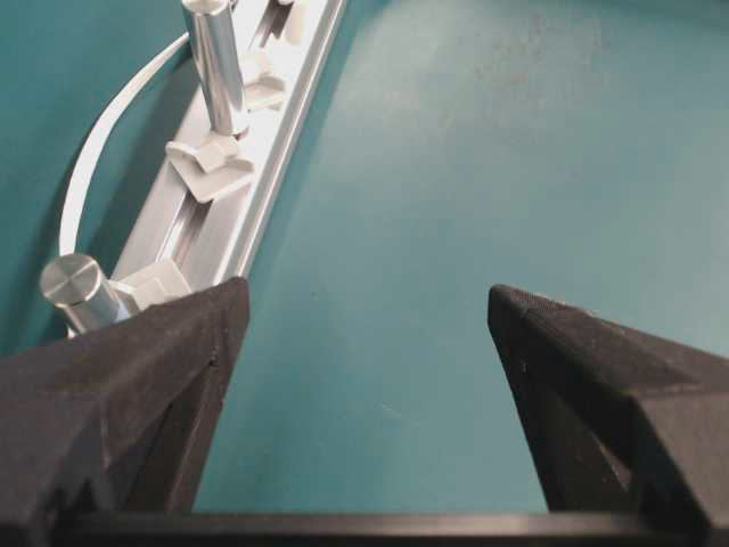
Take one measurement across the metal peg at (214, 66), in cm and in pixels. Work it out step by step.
Actual size ≈ 1.0 cm
Opposite edges: (198, 69), (238, 62)
Size in pixels = √((238 − 198)² + (69 − 62)²) = 41 px
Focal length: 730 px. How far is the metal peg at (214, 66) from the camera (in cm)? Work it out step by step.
Distance = focal length × actual size ÷ size in pixels = 730 × 1.0 ÷ 41 = 17.8 cm
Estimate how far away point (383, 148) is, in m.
0.249
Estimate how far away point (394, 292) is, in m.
0.226
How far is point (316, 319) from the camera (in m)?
0.221
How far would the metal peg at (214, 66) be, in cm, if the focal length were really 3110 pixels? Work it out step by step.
Distance = focal length × actual size ÷ size in pixels = 3110 × 1.0 ÷ 41 = 75.9 cm
